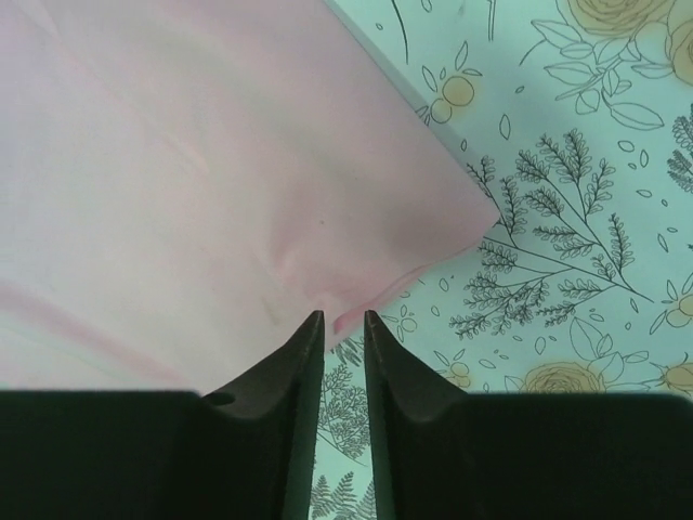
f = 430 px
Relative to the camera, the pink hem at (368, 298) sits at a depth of 22.0 centimetres.
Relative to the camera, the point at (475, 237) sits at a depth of 19.5 centimetres.
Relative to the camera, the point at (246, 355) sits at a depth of 25.4 centimetres.
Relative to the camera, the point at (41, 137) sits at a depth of 22.6 centimetres.
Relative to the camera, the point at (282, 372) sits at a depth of 9.1 centimetres.
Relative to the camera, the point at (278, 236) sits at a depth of 21.8 centimetres.
